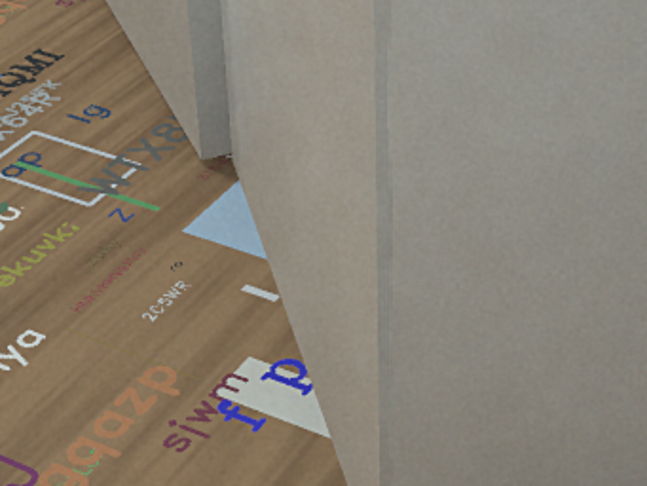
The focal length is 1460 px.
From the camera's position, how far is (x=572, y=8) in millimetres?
289

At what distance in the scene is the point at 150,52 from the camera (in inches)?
22.68

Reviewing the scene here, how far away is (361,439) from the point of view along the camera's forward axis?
0.374 metres

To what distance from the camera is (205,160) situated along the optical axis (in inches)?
21.30

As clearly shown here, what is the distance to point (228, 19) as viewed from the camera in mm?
488

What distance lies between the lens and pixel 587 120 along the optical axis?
1.005 feet

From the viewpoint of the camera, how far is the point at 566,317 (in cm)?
33.8
